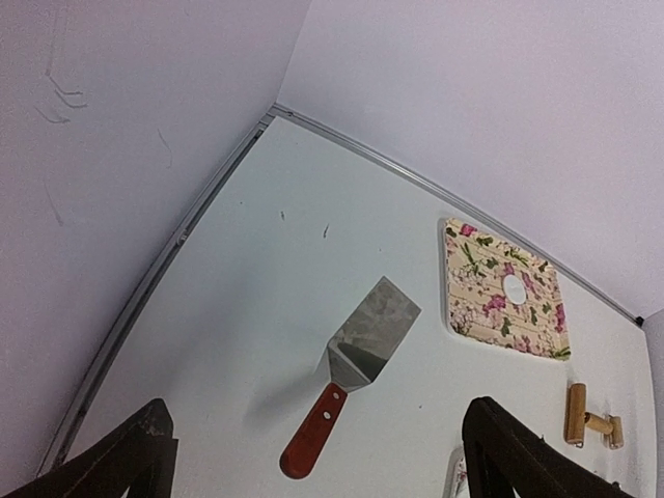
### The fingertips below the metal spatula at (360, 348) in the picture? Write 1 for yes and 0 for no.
1

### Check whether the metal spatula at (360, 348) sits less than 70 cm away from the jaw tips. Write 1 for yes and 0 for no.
1

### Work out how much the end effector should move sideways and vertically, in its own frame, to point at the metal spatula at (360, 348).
4.3 cm right and 19.9 cm down

